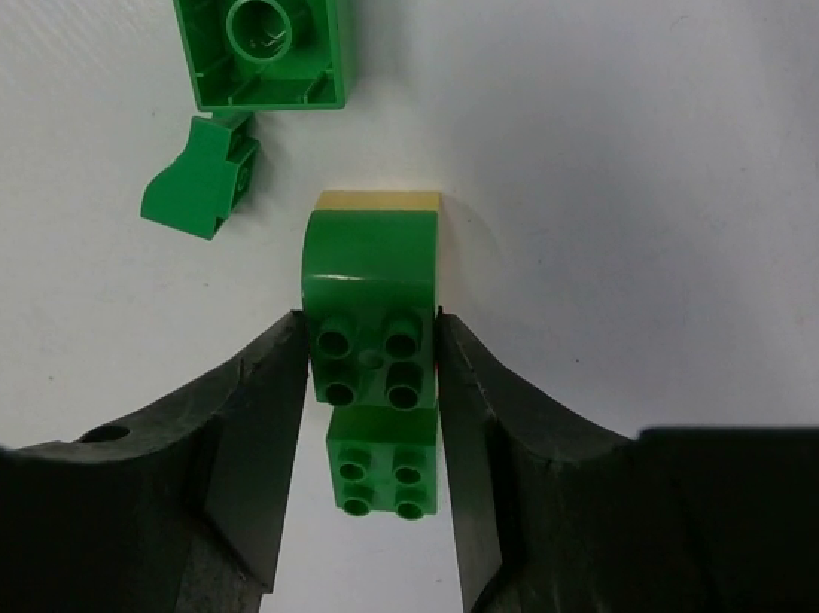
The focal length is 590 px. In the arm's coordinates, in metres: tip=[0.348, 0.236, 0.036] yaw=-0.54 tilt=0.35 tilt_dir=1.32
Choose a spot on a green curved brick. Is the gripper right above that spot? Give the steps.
Green curved brick: pixel (373, 271)
Spot straight below the gripper: (370, 324)
Error right in the picture ~ 0.002 m
Error up in the picture ~ 0.019 m
Picture right, in the arm's axes = (cos(yaw), sin(yaw)) = (cos(-0.54), sin(-0.54)) = (0.858, -0.514)
Picture up, in the arm's axes = (-sin(yaw), cos(yaw)) = (0.514, 0.858)
Move = error right * picture right + error up * picture up = 0.002 * (0.858, -0.514) + 0.019 * (0.514, 0.858) = (0.011, 0.015) m
Goal = tip + move = (0.348, 0.236) + (0.011, 0.015) = (0.359, 0.251) m
Length of the move = sqrt(0.011**2 + 0.015**2) = 0.019 m
Lined up (within 0.02 m)? 0.019 < 0.02, so yes
